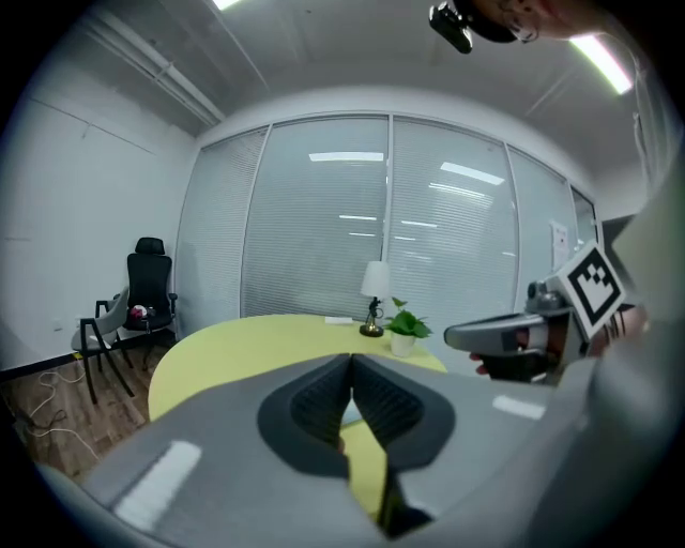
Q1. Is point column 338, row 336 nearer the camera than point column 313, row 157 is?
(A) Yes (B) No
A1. A

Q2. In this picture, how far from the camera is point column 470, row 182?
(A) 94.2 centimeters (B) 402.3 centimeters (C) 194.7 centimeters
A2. A

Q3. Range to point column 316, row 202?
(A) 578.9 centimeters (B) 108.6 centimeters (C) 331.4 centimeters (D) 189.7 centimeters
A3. B

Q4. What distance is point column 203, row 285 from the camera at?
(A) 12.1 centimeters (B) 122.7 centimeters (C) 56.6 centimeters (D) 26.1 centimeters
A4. B

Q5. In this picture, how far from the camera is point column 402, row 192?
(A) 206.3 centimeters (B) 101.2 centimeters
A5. B

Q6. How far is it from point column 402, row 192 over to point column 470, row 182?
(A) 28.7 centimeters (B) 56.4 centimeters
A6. B

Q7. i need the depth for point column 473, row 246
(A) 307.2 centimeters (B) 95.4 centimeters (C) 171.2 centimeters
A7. B

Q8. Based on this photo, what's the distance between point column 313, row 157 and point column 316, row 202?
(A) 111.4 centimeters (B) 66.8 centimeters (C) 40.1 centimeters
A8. C

